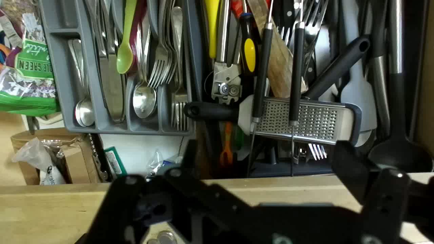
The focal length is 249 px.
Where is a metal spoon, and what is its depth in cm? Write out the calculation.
Location: (144, 101)
Edges: (144, 16), (144, 117)
Size in pixels = 117 - 16 = 101 px
True size ≈ 17.6 cm
Distance from the camera = focal length * true size / size in pixels = 249 * 17.6 / 101 = 43.4 cm
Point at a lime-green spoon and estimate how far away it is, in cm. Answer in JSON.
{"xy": [125, 55], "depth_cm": 44.2}
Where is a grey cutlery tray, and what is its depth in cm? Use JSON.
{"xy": [112, 128], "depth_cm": 48.2}
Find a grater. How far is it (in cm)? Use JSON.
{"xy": [305, 119], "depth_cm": 37.5}
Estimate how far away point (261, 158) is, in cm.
47.7
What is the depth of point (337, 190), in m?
0.283
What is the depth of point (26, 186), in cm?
36.6
